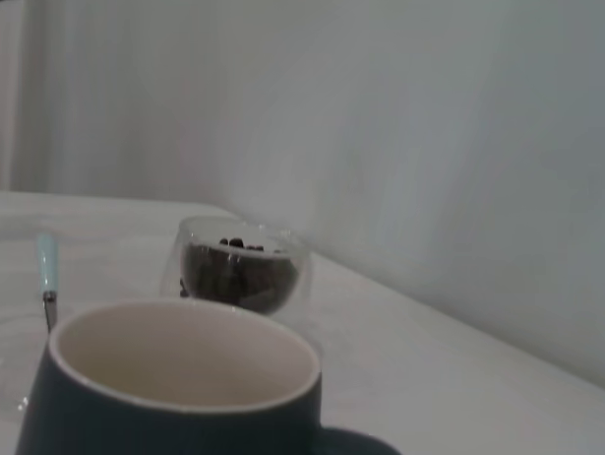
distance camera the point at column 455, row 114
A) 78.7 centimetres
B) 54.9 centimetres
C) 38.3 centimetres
B) 54.9 centimetres
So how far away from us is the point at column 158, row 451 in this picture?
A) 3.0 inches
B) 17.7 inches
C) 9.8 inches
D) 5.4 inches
D) 5.4 inches
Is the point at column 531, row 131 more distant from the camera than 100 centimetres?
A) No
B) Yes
A) No
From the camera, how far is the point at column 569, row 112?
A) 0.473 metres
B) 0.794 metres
A) 0.473 metres
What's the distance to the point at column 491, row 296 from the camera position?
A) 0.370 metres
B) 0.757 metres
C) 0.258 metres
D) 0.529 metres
D) 0.529 metres
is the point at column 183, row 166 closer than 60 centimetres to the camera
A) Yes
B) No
B) No
